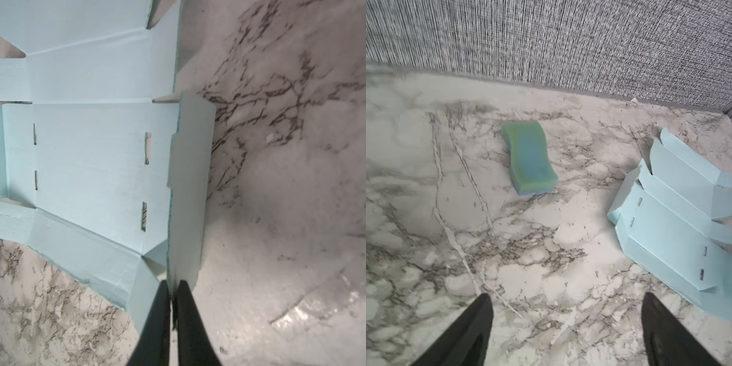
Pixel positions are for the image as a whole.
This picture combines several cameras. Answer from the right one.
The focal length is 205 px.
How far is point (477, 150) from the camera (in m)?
0.32
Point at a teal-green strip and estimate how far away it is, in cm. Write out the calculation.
Location: (531, 159)
Opposite edges: (522, 121), (537, 194)
Size in the image = √((537 - 522)² + (194 - 121)²) = 75 px
Physical size ≈ 11.3 cm
Distance = focal length × physical size / size in the image = 205 × 11.3 / 75 = 30.9 cm
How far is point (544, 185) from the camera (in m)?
0.30
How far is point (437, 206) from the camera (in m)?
0.27
